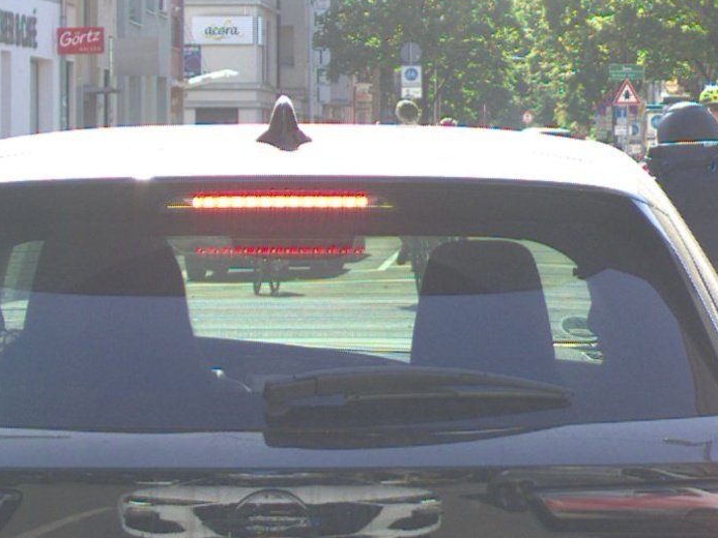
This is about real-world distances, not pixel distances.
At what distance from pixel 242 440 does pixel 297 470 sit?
13 centimetres

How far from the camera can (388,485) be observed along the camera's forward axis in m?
4.67

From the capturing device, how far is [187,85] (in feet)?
262

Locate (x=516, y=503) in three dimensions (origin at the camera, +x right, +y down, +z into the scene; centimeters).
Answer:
(20, 30, 457)

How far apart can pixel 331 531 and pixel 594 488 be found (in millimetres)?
351

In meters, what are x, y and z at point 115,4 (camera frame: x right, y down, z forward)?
(-4.59, -4.95, 67.03)

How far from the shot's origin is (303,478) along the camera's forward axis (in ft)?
15.0

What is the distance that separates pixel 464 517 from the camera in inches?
178

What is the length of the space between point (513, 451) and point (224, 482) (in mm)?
380

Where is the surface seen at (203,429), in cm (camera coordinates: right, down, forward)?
(-20, 21, 469)

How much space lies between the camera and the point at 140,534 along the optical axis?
4544 millimetres

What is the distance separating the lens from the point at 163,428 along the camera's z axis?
4755mm

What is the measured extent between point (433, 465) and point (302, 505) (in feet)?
0.67

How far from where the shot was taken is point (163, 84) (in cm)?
7707

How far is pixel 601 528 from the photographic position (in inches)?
183

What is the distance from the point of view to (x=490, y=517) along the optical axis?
4557mm

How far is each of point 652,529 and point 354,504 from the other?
39 centimetres
